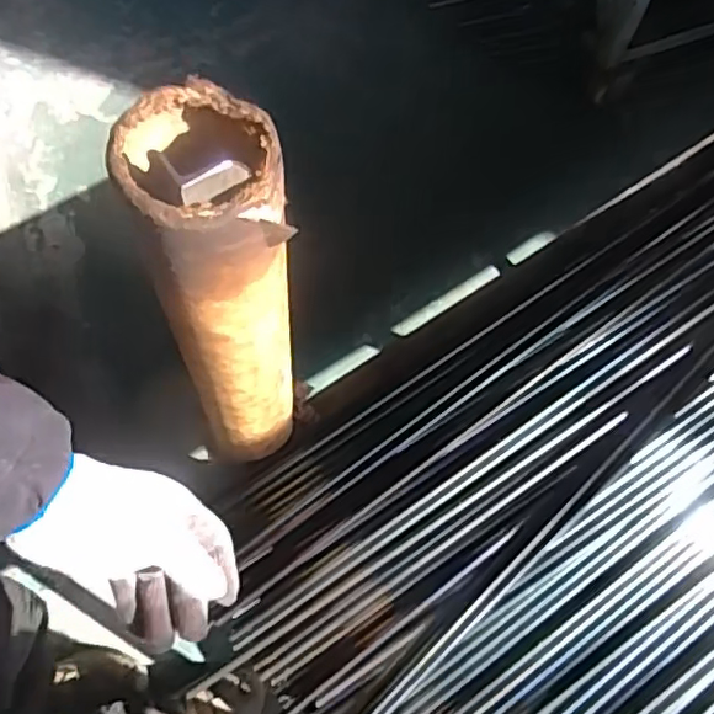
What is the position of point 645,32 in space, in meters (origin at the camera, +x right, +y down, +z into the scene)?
(0.623, -0.700, 1.576)

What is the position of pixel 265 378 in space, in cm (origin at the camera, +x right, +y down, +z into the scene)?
(-7.1, 1.7, 56.3)

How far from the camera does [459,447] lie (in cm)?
79.3

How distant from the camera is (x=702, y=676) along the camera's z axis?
2.306 feet

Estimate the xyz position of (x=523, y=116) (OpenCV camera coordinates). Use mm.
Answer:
(416, -600, 1819)

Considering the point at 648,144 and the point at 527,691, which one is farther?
the point at 648,144

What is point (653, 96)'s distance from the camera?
1.75 metres

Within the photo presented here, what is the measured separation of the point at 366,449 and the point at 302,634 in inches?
7.69

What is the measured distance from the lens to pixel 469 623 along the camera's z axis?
0.74 m

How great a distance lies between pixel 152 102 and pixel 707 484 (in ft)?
2.29

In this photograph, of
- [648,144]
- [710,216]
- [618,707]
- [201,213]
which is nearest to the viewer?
[201,213]

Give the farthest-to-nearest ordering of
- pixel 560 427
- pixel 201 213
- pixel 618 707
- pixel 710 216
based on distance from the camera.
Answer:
1. pixel 710 216
2. pixel 560 427
3. pixel 618 707
4. pixel 201 213

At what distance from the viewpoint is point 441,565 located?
75.0cm

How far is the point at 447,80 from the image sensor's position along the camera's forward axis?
176.6 centimetres

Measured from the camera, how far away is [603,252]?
2.936 feet

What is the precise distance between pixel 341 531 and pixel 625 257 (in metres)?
0.47

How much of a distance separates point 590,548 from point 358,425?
27.6cm

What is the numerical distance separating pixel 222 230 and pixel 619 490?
0.60 m

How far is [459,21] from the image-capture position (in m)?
1.64

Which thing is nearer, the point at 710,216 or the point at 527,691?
the point at 527,691

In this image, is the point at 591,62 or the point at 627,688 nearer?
the point at 627,688

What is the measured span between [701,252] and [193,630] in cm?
73.9

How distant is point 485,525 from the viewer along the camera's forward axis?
772mm
